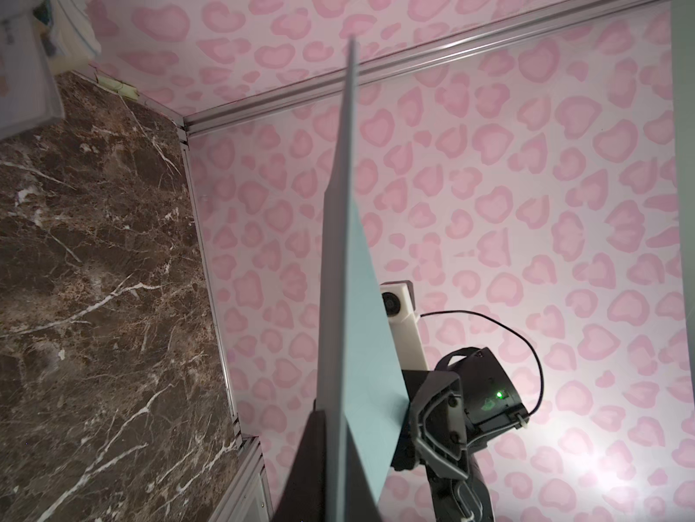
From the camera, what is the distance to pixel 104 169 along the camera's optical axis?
39.8 cm

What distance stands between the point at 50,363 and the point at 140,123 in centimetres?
37.4

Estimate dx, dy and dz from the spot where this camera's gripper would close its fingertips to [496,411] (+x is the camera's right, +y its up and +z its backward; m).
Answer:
(0.142, -0.080, -0.183)

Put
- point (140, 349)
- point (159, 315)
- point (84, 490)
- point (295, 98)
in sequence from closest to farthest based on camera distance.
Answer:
1. point (84, 490)
2. point (140, 349)
3. point (159, 315)
4. point (295, 98)

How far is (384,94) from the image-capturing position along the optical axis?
1.988 feet

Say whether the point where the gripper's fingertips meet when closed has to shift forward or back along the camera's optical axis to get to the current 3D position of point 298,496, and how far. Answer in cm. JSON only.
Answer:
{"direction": "back", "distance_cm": 3.9}

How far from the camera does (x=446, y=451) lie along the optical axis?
0.674ft

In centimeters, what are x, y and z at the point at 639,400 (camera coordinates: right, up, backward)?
(58.4, -26.2, -62.7)

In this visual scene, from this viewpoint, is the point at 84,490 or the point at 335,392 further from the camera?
the point at 84,490

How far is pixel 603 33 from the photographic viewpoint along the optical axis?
0.559 meters

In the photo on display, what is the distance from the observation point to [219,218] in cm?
67.8

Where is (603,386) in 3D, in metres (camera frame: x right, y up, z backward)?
(0.521, -0.240, -0.632)

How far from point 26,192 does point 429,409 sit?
1.486 ft

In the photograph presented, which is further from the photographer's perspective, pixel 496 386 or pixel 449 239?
pixel 449 239

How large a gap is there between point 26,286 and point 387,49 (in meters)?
0.636

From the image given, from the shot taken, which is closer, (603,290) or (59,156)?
(59,156)

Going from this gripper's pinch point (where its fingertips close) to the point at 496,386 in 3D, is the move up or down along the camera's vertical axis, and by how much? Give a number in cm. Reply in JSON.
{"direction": "down", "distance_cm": 6.0}

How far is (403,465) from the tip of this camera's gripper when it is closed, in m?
0.182

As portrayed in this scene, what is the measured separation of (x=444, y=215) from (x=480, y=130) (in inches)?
6.65

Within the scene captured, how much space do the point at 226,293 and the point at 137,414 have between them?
32.7 centimetres

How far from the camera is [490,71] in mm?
583

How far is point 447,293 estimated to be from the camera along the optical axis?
644 millimetres

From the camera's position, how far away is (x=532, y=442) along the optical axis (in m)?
0.657

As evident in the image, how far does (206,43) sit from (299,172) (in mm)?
269

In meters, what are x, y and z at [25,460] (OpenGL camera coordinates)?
(-0.323, -0.188, -0.271)

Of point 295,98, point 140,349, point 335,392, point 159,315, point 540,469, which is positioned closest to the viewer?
point 335,392

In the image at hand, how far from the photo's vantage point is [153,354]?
0.442m
